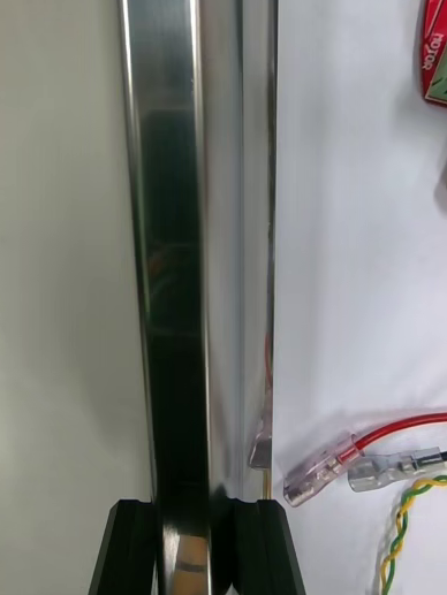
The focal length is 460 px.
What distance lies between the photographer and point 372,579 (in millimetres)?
133

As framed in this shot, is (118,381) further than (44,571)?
No

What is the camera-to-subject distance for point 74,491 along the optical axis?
0.12 metres

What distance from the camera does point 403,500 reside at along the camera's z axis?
12.4 cm

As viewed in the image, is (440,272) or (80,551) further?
(80,551)

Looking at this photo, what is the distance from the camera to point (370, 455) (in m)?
0.12

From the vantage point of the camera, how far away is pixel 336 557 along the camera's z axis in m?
0.13

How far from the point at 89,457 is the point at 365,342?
3.06 inches

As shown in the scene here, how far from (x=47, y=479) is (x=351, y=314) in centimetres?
9.3

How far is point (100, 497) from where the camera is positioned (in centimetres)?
12.5

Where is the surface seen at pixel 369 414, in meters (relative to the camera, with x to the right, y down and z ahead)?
(0.036, 0.029, 0.116)

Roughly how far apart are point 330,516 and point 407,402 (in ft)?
0.13

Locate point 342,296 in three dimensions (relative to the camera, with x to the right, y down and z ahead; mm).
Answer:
(27, 0, 106)

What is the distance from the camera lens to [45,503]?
12.6cm

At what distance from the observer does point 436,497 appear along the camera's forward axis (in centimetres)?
12.3

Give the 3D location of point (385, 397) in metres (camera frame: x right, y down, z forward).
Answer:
(0.040, 0.025, 0.114)

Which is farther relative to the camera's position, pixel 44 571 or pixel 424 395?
pixel 44 571

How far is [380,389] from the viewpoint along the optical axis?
4.48 inches

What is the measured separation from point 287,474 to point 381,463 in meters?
0.02

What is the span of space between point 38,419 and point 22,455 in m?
0.01
